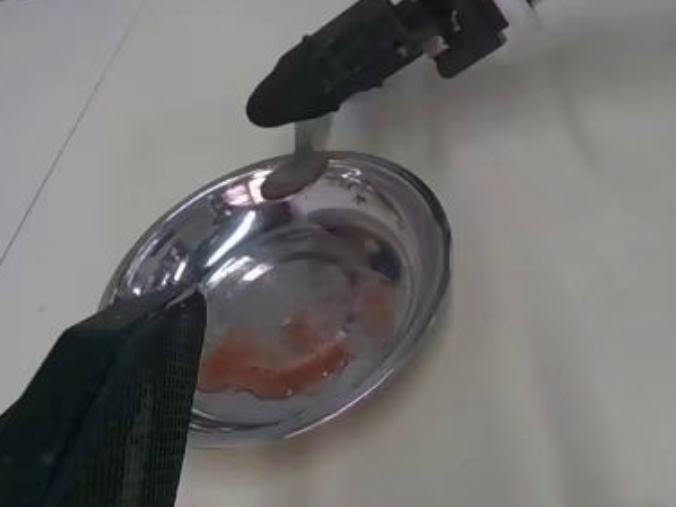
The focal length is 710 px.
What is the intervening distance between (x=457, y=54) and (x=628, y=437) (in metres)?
0.167

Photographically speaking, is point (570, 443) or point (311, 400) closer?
point (570, 443)

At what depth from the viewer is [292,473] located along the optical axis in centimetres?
23.3

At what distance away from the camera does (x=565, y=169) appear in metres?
0.285

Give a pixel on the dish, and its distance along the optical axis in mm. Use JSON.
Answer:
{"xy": [423, 227], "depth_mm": 265}

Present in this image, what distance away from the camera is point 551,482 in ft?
0.666

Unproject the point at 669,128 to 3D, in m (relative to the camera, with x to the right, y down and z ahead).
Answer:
(0.138, -0.052, 0.283)

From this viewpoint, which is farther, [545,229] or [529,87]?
[529,87]

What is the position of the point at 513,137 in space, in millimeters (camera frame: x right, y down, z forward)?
(77, -51, 308)

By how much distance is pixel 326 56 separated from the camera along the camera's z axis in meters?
0.304

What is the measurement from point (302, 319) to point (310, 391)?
0.036m

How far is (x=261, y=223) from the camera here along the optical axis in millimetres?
305

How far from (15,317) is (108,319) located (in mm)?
283

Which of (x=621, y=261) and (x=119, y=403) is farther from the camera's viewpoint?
(x=621, y=261)

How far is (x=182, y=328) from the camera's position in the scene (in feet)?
0.283

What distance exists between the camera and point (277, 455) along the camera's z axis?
239 mm

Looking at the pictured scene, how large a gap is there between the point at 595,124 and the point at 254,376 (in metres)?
0.177

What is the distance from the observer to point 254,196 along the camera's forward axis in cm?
30.6
